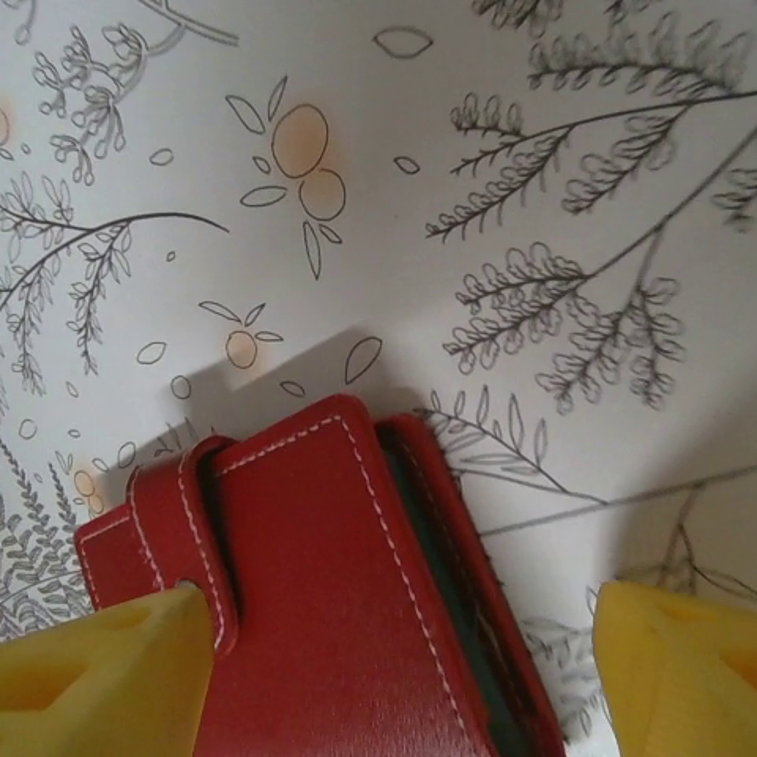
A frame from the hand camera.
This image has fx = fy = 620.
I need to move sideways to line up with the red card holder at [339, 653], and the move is 1 centimetre to the left.
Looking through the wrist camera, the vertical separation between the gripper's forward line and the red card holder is 2 centimetres down.
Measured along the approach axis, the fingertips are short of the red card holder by 1 centimetre.
